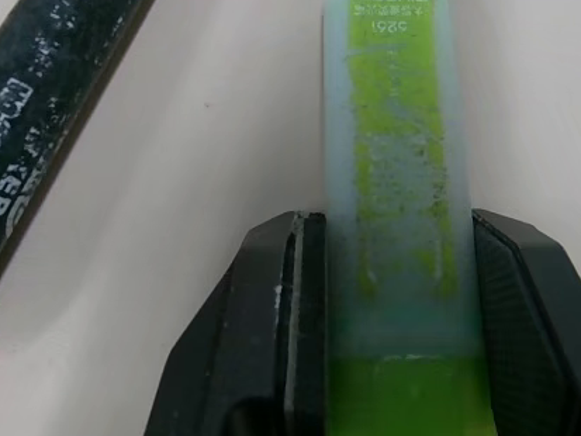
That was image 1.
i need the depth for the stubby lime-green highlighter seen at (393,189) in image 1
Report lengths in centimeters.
8.7 cm
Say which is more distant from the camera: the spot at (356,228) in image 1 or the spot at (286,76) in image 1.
the spot at (286,76) in image 1
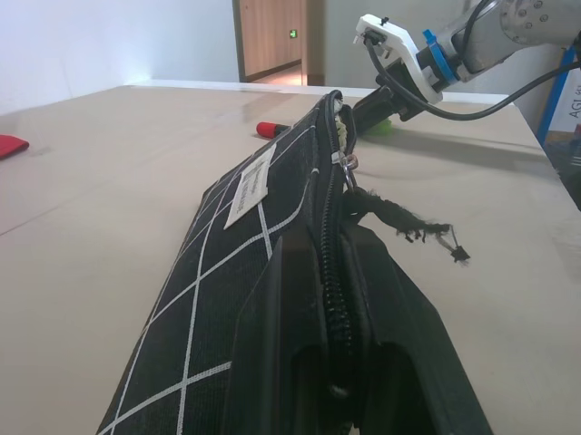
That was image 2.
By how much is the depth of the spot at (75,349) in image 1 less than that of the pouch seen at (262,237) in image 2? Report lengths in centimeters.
3.4 cm
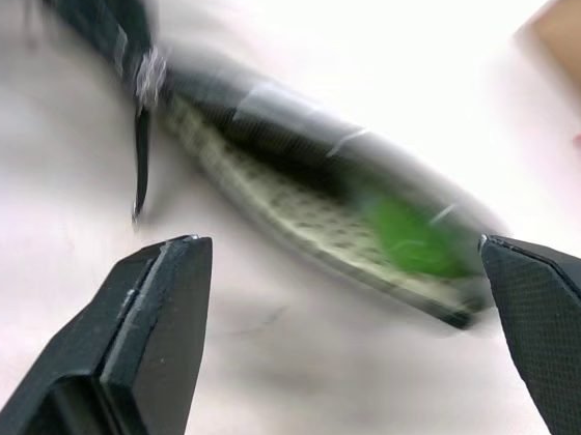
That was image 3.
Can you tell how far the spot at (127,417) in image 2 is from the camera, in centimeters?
11.7 cm
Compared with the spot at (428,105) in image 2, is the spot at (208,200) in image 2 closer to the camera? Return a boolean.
true
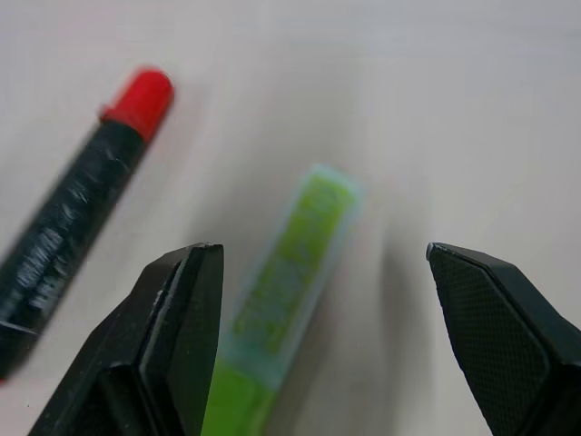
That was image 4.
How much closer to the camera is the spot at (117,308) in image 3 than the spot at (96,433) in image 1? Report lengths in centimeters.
2.7 cm
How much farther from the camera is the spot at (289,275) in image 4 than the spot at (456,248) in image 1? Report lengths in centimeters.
3.4 cm
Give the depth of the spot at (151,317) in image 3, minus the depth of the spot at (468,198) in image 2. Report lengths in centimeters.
-21.3 cm
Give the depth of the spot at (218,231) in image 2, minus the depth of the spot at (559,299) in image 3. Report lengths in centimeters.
9.3 cm
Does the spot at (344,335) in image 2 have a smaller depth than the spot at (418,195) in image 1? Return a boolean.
true
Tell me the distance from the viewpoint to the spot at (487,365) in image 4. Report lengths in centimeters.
7.2 cm
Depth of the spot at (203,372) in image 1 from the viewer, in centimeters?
6.4 cm
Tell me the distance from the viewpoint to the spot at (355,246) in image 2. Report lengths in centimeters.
7.5 cm
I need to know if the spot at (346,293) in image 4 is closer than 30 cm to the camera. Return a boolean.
true
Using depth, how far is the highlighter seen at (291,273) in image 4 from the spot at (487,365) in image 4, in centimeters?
6.2 cm
